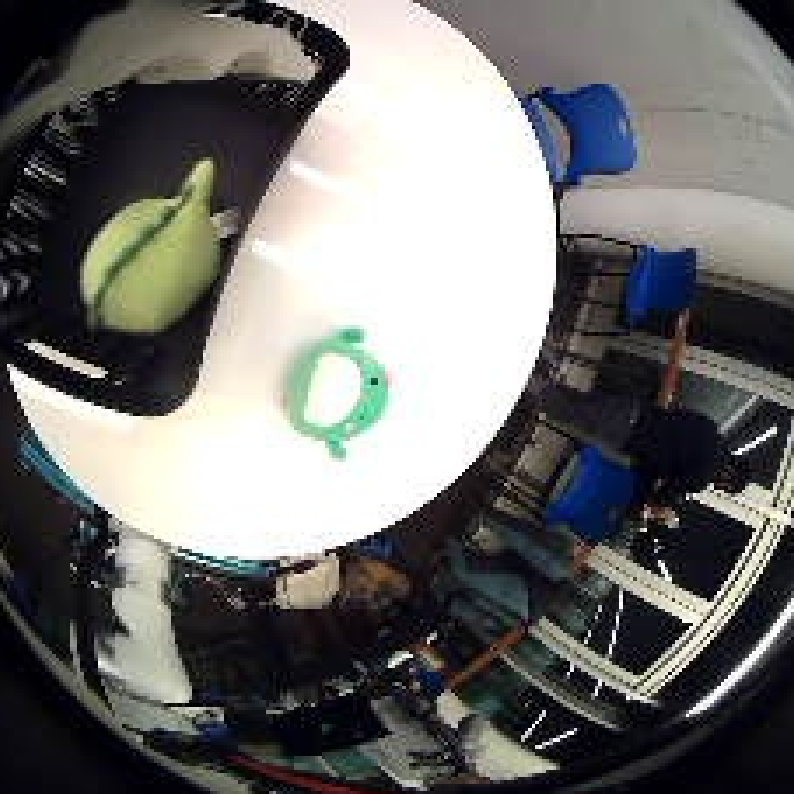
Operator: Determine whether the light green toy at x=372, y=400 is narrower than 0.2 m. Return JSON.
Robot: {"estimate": true}
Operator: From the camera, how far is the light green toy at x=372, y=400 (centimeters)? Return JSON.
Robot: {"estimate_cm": 30.3}
